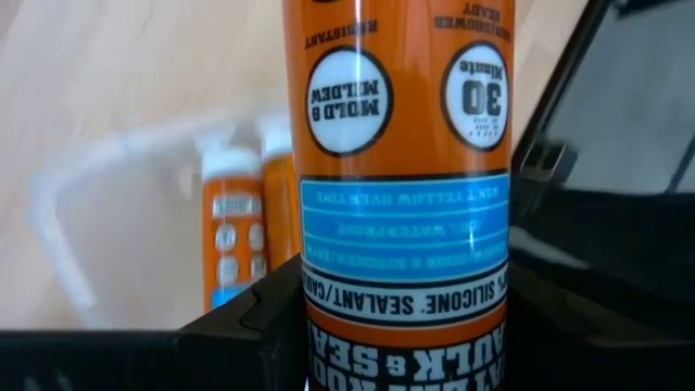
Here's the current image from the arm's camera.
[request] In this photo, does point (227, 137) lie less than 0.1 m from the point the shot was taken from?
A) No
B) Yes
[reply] A) No
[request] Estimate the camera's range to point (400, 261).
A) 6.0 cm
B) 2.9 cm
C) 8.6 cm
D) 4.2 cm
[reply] A) 6.0 cm
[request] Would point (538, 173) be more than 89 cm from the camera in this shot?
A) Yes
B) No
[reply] B) No
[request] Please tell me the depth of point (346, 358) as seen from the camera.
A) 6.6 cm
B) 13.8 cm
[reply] A) 6.6 cm
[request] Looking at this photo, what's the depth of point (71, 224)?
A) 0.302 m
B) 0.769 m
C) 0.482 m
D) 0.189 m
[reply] A) 0.302 m
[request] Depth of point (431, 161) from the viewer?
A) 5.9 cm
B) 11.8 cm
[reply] A) 5.9 cm
